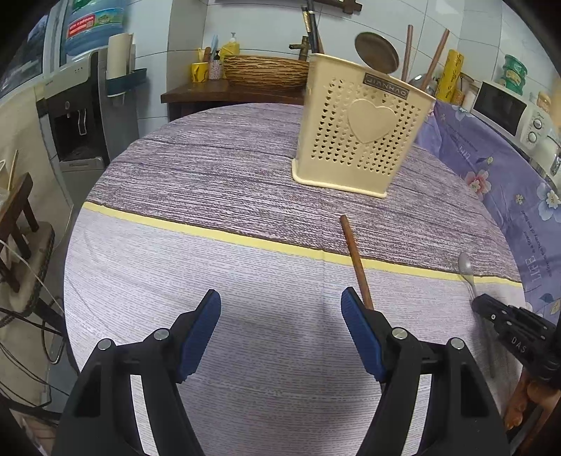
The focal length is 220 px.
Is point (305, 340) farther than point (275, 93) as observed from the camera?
No

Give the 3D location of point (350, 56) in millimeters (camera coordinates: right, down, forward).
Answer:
(370, -961, 809)

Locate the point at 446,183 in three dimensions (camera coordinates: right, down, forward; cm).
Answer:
(36.7, -11.4, 36.2)

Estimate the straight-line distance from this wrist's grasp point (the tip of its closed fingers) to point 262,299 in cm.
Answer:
2.5

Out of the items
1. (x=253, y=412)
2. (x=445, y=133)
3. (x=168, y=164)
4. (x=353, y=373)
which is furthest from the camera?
(x=445, y=133)

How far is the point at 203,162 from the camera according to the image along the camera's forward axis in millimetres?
258

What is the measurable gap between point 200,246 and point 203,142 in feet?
0.68

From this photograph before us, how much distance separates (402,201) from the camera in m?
0.27

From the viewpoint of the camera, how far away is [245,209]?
0.686ft

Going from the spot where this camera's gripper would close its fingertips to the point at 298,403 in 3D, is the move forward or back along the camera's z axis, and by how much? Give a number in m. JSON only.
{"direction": "back", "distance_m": 0.028}

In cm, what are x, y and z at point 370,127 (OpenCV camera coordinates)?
(9.5, -11.4, 19.3)

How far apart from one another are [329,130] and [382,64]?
0.10 m

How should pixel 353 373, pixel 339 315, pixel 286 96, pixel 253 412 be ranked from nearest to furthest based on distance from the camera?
pixel 253 412 → pixel 353 373 → pixel 339 315 → pixel 286 96

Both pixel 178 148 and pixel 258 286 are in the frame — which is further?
pixel 178 148

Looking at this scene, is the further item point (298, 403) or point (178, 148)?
point (178, 148)

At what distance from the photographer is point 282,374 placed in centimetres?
11.5

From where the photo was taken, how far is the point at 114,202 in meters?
0.19

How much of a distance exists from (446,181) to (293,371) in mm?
499

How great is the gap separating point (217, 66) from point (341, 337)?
44.23 inches

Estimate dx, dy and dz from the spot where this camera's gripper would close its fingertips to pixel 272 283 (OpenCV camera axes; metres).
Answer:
(-0.006, 0.001, 0.029)

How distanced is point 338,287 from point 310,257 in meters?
0.04

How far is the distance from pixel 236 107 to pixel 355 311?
515mm

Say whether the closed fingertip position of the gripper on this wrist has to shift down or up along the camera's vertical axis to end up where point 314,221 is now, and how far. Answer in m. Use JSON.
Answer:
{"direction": "up", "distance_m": 0.049}

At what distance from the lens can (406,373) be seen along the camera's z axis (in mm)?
47

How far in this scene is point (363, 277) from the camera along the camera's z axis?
0.17 metres

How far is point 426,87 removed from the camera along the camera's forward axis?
166 mm

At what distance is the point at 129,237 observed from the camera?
16.3cm
